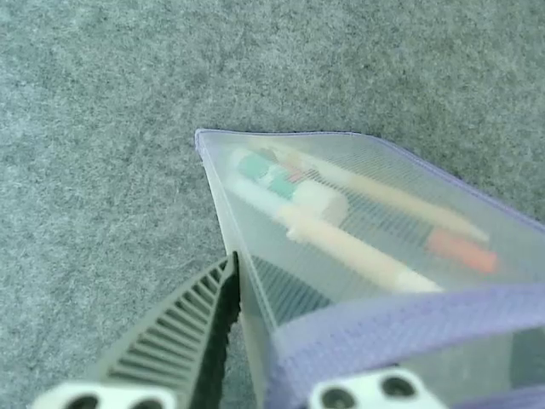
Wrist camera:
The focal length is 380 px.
closer to camera (the point at (163,375) vs the point at (375,140))	the point at (163,375)
the point at (190,395) range from camera	78 millimetres
real distance the point at (372,354) to the point at (190,395)	38 millimetres
the point at (243,76) camera distance	230 millimetres
